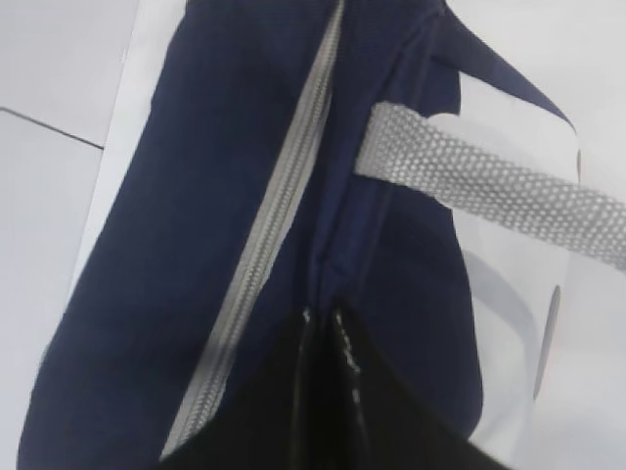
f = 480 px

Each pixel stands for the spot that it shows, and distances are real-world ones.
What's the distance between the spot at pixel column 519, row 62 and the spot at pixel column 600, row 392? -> Estimated: 19.2 centimeters.
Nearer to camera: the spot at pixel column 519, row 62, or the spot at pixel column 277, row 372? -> I'd say the spot at pixel column 277, row 372.
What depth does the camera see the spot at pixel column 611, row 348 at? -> It's 24.1 centimeters away.
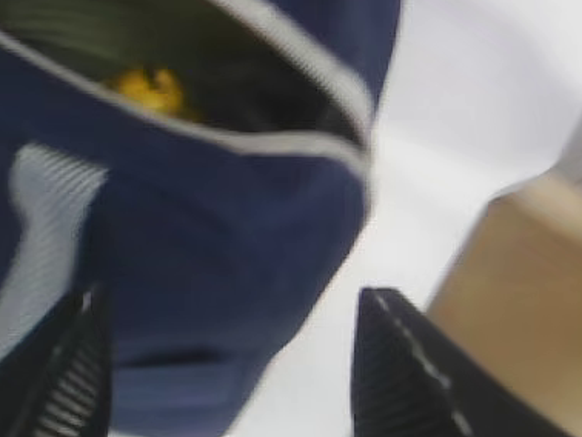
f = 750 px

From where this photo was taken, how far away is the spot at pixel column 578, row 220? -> Roughly 137.8 centimeters.
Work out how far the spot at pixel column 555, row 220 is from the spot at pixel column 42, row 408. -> Roughly 136.8 centimeters in a straight line.
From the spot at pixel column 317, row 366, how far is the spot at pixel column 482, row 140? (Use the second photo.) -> I'd say 16.6 centimeters.
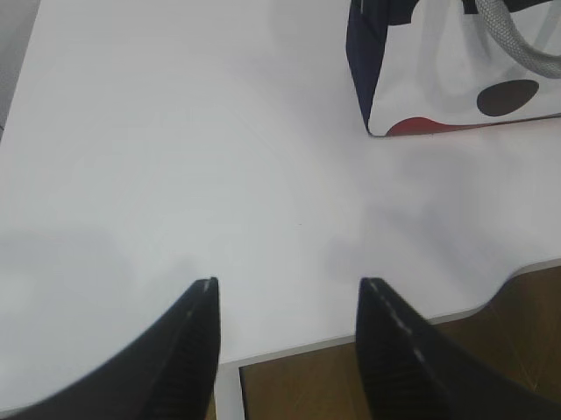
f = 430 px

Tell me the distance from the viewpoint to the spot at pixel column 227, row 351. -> Estimated at 30.7 centimeters.
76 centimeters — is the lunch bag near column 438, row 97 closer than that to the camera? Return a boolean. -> true
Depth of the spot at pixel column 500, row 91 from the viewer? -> Close to 37.0 centimeters.
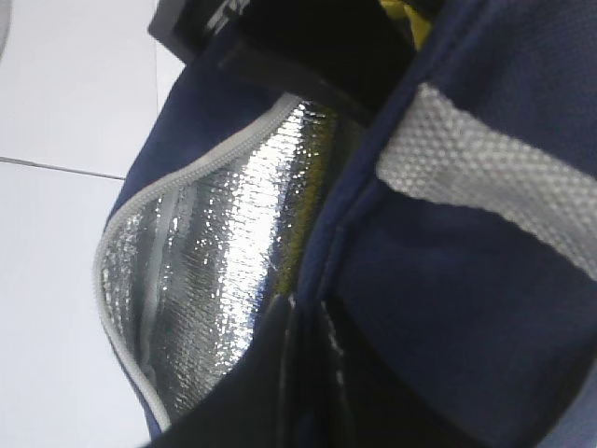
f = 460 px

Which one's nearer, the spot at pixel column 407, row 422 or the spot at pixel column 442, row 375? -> The spot at pixel column 407, row 422, I think.
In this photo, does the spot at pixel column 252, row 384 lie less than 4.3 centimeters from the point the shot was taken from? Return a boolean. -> false
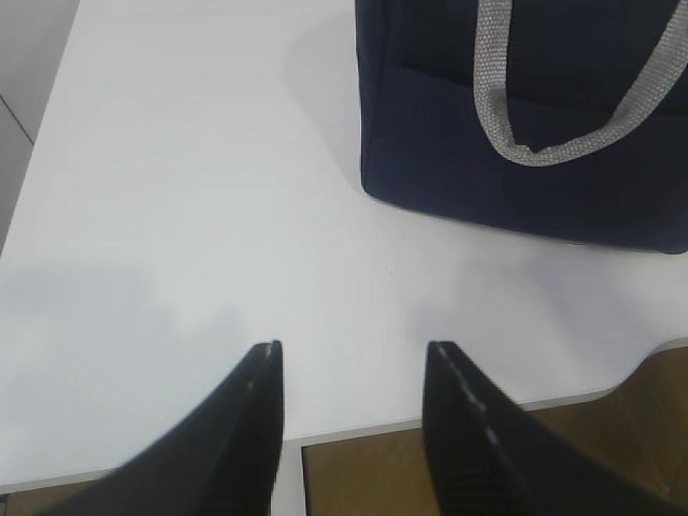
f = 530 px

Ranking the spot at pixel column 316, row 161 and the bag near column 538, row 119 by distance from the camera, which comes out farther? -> Farther: the spot at pixel column 316, row 161
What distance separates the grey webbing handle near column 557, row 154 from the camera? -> I'd estimate 22.6 centimeters.
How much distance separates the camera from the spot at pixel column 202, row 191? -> It's roughly 30.9 centimeters from the lens.
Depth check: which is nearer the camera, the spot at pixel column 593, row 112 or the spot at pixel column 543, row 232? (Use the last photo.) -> The spot at pixel column 593, row 112 is closer to the camera.
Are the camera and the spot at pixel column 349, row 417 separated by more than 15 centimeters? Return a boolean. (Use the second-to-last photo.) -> false
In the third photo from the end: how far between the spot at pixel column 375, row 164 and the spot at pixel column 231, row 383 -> They're about 23.2 centimeters apart.
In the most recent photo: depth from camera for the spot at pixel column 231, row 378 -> Looks like 9.8 centimeters.
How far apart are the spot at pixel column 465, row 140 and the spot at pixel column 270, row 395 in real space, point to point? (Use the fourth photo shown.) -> My estimate is 6.4 centimeters.
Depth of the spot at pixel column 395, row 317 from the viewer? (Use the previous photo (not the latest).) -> 11.7 centimeters, roughly.
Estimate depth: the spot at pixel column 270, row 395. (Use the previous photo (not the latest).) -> Roughly 7.4 centimeters from the viewpoint.
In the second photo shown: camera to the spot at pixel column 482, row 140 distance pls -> I'd say 43.9 centimeters.
